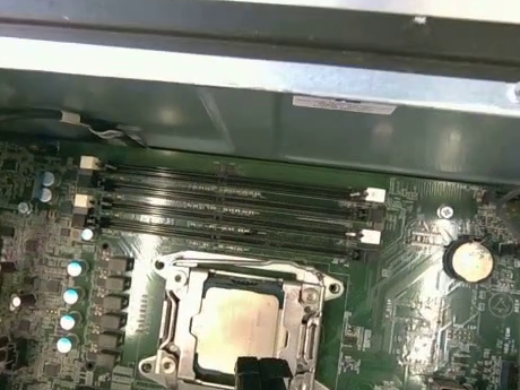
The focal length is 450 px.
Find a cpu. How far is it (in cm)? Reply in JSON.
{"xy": [236, 320], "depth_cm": 23.5}
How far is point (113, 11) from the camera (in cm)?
9.8
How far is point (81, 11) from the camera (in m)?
0.098
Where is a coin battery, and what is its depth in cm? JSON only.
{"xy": [468, 259], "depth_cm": 22.8}
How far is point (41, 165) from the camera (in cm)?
25.8
